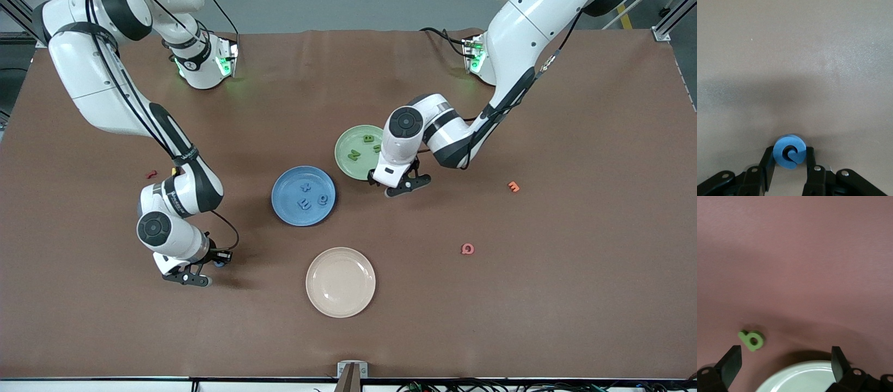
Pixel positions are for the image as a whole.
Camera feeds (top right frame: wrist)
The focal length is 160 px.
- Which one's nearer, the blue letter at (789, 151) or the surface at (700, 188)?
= surface at (700, 188)
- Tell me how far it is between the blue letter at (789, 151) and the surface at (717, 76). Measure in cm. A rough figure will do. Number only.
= 10
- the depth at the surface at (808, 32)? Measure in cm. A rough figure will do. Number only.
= 14
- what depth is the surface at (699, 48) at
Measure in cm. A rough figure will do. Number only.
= 15
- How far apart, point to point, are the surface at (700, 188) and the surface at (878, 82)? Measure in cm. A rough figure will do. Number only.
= 16
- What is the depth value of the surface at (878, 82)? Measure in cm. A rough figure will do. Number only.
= 15
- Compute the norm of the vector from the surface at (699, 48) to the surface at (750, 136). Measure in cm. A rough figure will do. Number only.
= 10
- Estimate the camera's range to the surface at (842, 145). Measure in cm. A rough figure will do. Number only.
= 15
